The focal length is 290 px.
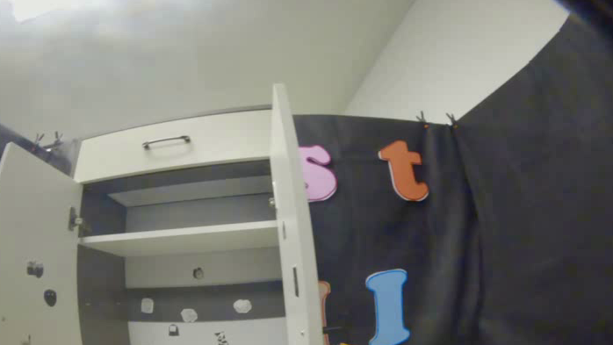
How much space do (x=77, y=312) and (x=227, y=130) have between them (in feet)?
1.87

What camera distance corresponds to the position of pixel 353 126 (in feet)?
3.58

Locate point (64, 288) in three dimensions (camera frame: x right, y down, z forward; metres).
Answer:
(-0.469, 0.230, 0.351)

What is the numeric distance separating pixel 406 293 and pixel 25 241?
3.434 feet

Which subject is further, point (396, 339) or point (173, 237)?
point (396, 339)

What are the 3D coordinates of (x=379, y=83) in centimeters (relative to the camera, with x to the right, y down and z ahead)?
(55.1, -75.6, 194.5)

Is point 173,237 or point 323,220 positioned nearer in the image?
point 173,237

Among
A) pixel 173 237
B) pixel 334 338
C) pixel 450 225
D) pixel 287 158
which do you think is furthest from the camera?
pixel 450 225

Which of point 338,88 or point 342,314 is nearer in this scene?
point 342,314

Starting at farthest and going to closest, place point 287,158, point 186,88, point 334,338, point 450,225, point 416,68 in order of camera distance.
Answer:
point 186,88
point 416,68
point 450,225
point 334,338
point 287,158

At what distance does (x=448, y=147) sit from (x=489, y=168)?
0.21m

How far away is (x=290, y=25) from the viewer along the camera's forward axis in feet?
5.35

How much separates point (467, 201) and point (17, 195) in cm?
133.0

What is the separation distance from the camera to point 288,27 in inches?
65.03

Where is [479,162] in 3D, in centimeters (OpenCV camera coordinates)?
(70.7, -9.0, 99.8)

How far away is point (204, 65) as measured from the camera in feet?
5.88

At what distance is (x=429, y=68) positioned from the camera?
4.589ft

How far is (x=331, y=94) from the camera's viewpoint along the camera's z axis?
7.789 ft

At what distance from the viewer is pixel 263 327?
66.2 cm

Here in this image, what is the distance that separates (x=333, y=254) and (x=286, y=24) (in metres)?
1.62

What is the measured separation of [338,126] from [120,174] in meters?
0.79

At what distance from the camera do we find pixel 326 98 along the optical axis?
2.41 m

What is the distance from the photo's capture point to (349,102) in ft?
8.12
